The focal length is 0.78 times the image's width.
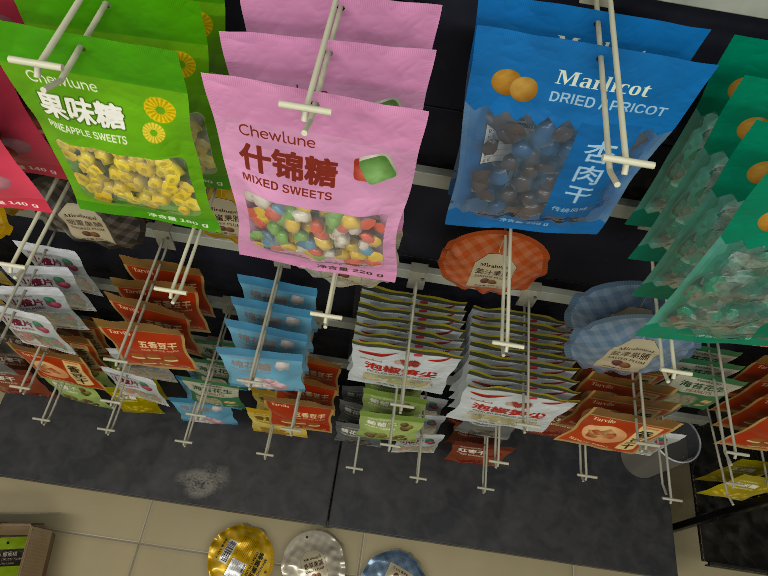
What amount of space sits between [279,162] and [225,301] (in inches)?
31.45

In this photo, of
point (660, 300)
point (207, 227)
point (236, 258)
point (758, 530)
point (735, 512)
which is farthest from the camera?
point (758, 530)

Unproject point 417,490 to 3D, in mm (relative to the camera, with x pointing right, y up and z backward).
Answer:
(91, -552, -1643)

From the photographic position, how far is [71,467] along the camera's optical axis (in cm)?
158.9

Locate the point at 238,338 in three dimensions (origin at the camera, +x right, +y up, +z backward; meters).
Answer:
(-0.272, -0.094, -1.127)

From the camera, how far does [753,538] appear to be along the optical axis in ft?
5.267

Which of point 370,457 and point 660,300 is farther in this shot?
point 370,457

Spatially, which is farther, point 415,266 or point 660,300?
point 415,266

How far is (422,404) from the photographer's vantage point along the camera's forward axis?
51.42 inches

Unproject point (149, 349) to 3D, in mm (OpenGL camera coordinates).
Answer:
(-435, -114, -1120)

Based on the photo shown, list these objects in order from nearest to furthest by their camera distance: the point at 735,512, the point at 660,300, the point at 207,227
the point at 207,227 → the point at 660,300 → the point at 735,512

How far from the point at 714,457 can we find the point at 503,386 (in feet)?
3.253

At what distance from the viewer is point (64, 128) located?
23.33 inches

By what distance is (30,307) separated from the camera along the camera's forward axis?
1.114 metres

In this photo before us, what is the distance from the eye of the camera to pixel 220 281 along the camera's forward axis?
1.321 metres

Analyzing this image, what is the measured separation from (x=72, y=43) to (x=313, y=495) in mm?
1341

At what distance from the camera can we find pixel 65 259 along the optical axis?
113.6 cm

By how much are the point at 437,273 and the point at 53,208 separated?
0.630 metres

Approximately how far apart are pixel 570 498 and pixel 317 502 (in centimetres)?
69.7

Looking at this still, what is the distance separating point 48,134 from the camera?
0.616 m

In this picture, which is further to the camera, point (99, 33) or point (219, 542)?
point (219, 542)

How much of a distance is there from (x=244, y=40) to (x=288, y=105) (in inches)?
4.74

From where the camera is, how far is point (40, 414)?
5.410 feet
